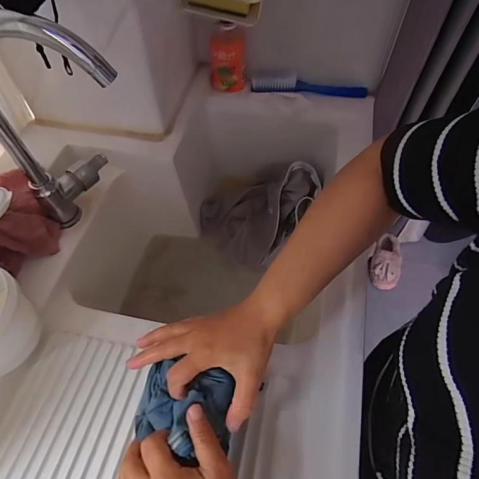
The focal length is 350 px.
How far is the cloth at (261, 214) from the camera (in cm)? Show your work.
Endpoints: (202, 233), (321, 183)
True size ≈ 27.5 cm
Size in the image = √((321 - 202)² + (233 - 183)²) = 129 px
Distance from the camera = focal length × true size / size in the image = 350 × 27.5 / 129 = 74.6 cm
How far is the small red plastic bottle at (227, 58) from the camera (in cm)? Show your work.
Endpoints: (223, 23), (224, 92)
True size ≈ 13.7 cm
Size in the image = √((224 - 223)² + (92 - 23)²) = 69 px
Distance from the camera = focal length × true size / size in the image = 350 × 13.7 / 69 = 69.5 cm
